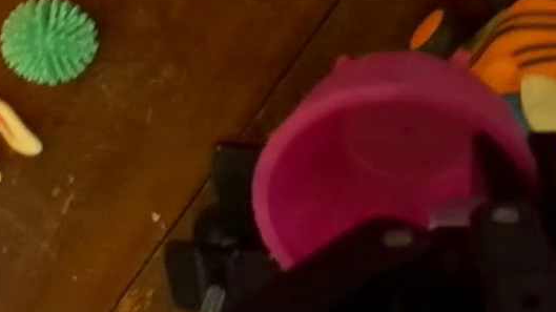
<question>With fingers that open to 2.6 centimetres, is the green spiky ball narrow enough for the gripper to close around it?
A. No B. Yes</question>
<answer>A</answer>
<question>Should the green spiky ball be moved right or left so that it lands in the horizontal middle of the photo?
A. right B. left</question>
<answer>A</answer>
